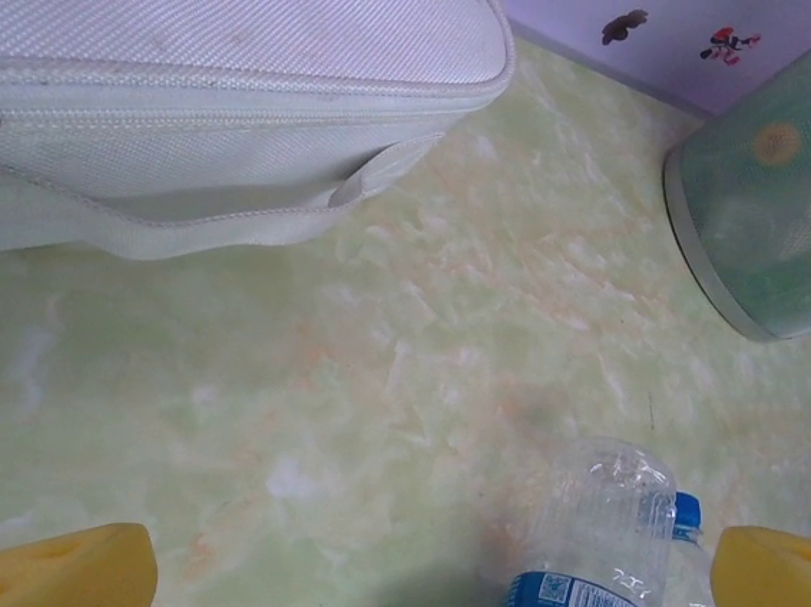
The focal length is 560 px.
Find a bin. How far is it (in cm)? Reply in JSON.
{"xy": [783, 188], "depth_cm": 41.5}
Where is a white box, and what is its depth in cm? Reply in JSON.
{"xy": [227, 115], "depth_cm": 16.2}
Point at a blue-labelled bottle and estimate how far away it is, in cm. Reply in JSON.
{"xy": [591, 601], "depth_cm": 22.2}
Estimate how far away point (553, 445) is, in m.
0.318
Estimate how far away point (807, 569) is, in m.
0.071
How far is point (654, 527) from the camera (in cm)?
25.4
